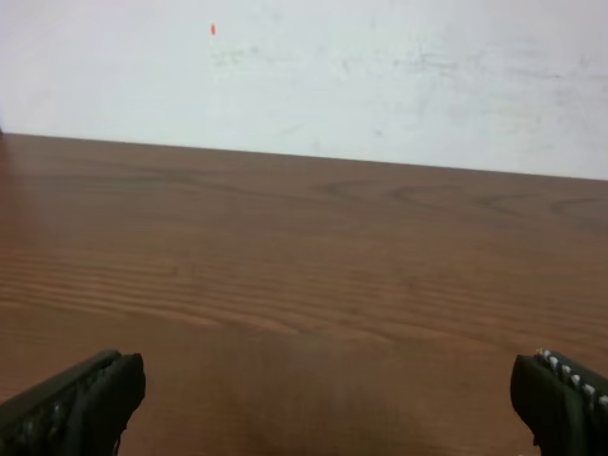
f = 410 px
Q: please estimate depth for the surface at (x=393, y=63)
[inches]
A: about 21.1 inches
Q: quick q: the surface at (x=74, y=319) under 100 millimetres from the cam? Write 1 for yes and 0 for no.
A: 0
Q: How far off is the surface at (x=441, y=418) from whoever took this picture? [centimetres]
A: about 26.2 centimetres
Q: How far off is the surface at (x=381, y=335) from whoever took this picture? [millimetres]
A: about 322 millimetres
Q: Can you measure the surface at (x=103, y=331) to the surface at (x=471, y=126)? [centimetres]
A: about 50.7 centimetres
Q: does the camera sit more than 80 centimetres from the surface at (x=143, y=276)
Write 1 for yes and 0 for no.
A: 0
